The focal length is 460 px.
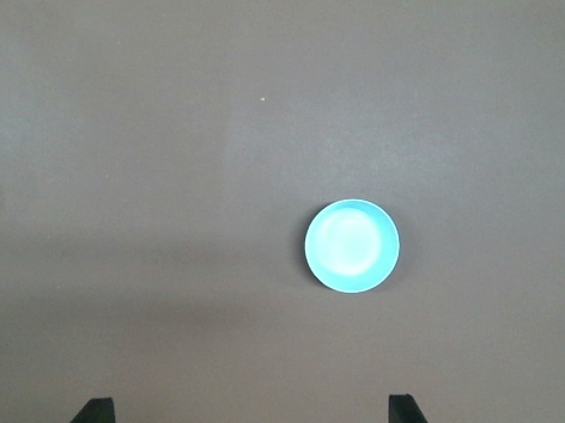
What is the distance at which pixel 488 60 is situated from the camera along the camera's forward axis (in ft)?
2.002

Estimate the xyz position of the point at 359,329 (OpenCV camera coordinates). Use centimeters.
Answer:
(10.6, 16.2, 62.8)

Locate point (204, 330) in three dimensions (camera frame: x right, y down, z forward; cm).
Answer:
(-10.8, 16.4, 62.8)

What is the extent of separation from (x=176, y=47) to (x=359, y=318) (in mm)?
434

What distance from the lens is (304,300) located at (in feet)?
2.055

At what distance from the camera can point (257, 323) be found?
627 millimetres

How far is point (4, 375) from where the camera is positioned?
63.1cm

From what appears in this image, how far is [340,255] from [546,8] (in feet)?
1.361

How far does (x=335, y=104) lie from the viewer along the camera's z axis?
61.3cm

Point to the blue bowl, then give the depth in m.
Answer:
(351,247), 0.618 m

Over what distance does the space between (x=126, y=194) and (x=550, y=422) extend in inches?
26.33

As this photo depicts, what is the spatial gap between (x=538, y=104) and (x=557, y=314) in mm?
287

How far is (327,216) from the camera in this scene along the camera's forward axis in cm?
60.9

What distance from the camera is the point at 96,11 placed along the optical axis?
0.607 m

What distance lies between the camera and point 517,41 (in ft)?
1.998
